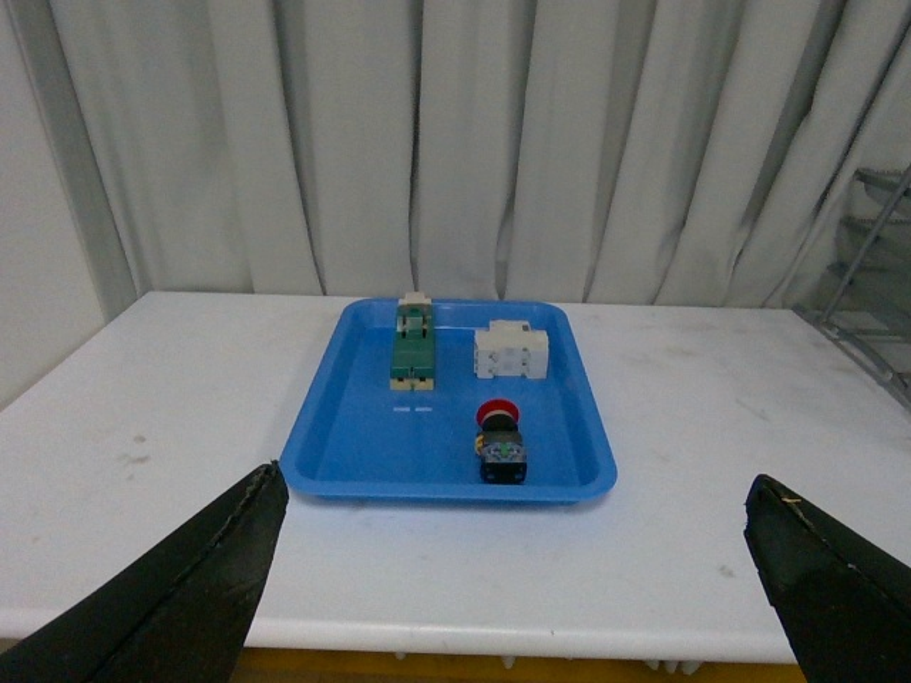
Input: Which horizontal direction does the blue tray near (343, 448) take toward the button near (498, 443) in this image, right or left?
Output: right
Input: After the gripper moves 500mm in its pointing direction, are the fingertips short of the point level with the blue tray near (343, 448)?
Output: no
